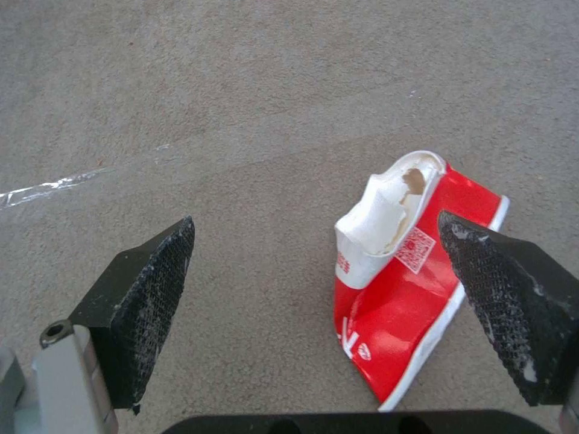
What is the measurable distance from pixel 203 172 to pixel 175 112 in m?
0.076

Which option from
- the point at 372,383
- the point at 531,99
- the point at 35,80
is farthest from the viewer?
the point at 35,80

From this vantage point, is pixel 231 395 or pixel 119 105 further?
pixel 119 105

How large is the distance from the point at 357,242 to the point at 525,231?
13.6cm

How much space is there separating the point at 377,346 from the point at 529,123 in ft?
0.690

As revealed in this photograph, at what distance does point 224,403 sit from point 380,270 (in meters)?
0.131

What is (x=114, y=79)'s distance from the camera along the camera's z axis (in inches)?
13.84

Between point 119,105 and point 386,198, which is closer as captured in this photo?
point 386,198

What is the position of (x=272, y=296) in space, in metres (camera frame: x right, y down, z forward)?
(-0.015, 0.046, 0.232)

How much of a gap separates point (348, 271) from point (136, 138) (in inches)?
9.62

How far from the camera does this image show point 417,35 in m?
0.320

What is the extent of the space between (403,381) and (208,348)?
140 mm

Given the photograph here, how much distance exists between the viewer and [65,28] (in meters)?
0.404

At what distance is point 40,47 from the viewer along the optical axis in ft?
1.287

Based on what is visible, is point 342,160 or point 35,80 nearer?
point 342,160

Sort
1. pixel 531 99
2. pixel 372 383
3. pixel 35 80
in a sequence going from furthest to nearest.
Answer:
1. pixel 35 80
2. pixel 531 99
3. pixel 372 383

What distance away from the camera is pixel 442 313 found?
20.8 centimetres

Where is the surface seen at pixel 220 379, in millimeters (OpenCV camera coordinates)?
(-52, 87, 212)

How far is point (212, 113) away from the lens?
0.311 metres

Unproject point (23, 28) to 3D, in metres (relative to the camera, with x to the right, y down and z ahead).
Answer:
(-0.381, -0.204, 0.414)

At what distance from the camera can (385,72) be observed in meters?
0.305

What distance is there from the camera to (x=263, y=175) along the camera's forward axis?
27.5cm

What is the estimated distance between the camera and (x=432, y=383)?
0.199 m
